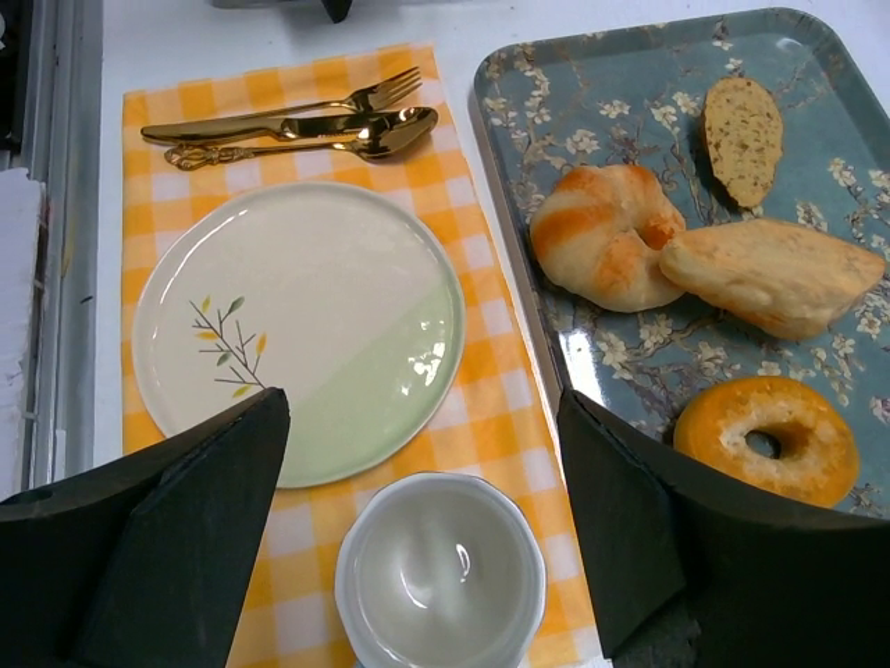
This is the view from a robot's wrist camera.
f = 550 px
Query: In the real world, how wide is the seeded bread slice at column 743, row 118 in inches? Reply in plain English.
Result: I'd say 2.3 inches.
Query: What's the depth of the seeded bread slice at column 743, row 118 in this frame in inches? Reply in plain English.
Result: Its depth is about 15.5 inches.
